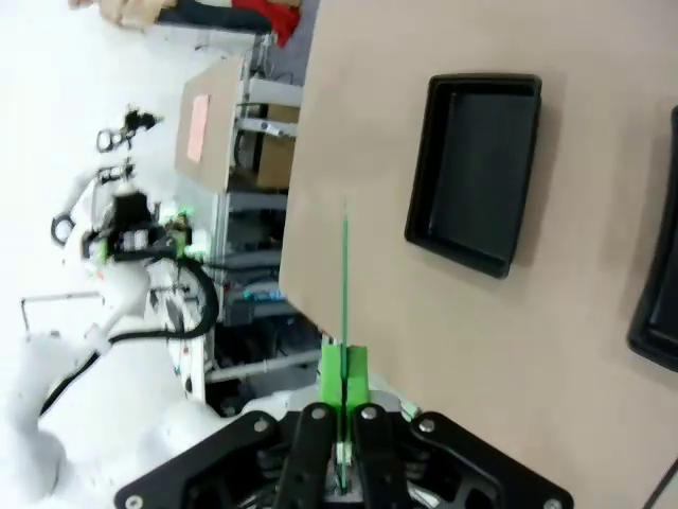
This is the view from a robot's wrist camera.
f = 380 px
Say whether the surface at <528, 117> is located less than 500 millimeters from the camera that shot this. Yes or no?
yes

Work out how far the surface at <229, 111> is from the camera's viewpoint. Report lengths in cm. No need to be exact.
144

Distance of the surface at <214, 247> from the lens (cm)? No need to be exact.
159

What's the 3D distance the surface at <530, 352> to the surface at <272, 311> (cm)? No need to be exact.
170

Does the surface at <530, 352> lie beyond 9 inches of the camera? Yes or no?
yes

